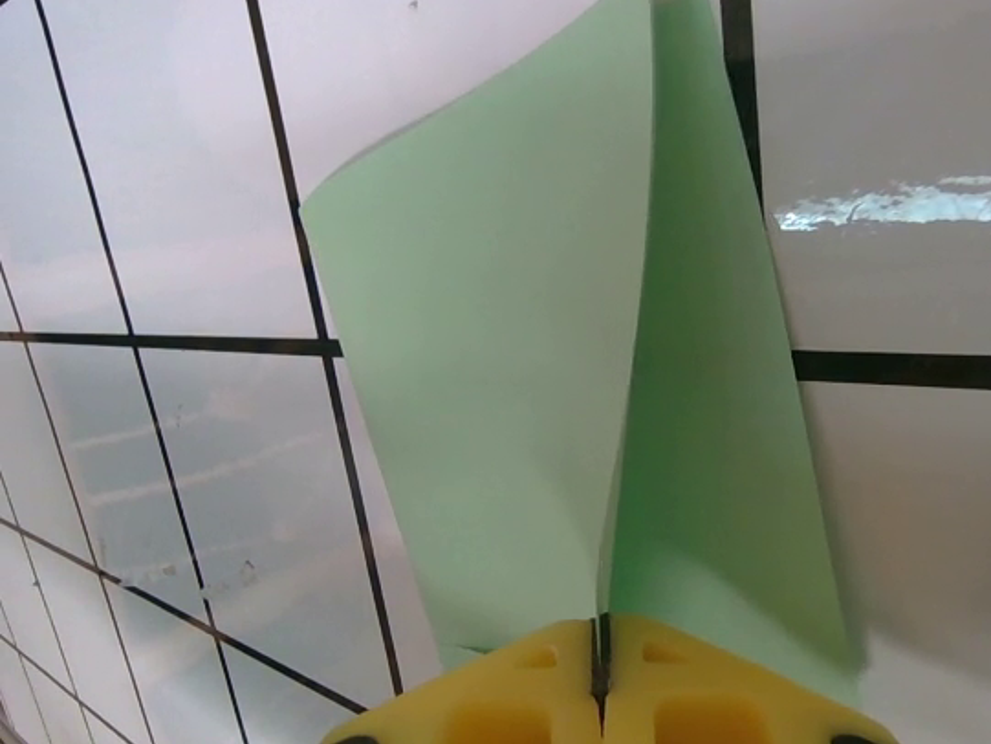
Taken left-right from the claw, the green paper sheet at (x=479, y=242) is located 20 millimeters left.
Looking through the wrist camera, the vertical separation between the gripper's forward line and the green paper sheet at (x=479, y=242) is 41 millimeters up.
